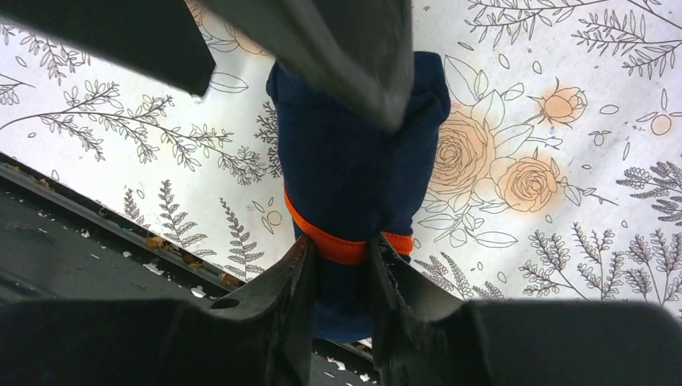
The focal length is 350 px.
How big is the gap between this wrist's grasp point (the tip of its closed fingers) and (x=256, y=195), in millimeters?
52

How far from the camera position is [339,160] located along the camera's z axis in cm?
11.7

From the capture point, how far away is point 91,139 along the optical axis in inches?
6.61

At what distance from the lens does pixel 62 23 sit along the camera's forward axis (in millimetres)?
91

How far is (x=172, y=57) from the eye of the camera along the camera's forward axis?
11.3 centimetres

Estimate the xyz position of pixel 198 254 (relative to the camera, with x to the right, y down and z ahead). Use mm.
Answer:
(-75, 30, 178)

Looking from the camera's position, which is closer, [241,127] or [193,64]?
[193,64]

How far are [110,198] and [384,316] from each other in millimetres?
157

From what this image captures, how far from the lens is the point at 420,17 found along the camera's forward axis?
0.505ft

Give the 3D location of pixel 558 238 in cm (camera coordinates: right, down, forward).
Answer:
(10.7, 2.1, 17.2)

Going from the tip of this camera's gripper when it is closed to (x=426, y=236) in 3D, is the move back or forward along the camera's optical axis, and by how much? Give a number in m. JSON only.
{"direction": "forward", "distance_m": 0.024}

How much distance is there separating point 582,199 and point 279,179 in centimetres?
14.8

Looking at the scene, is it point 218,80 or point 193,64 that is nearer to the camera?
point 193,64

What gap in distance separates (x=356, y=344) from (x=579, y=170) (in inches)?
5.65

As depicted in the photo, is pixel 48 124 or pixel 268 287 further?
pixel 48 124

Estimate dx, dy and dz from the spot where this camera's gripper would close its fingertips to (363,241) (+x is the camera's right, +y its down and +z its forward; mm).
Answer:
(8, -2, -21)

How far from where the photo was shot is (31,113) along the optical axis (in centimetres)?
16.6

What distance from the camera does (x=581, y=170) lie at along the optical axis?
0.17m

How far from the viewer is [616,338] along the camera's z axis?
0.103 feet

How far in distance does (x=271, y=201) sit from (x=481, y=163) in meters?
0.10

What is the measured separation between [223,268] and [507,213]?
0.15 metres

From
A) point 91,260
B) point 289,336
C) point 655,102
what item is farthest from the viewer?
point 91,260

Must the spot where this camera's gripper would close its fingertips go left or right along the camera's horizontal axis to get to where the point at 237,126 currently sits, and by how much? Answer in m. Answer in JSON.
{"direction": "left", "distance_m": 0.050}

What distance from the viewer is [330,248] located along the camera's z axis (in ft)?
0.42

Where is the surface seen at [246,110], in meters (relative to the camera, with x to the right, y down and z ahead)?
(-0.046, -0.041, 0.164)

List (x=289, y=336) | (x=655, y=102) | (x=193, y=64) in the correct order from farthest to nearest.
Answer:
1. (x=655, y=102)
2. (x=193, y=64)
3. (x=289, y=336)

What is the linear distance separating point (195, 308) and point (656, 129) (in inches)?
8.21
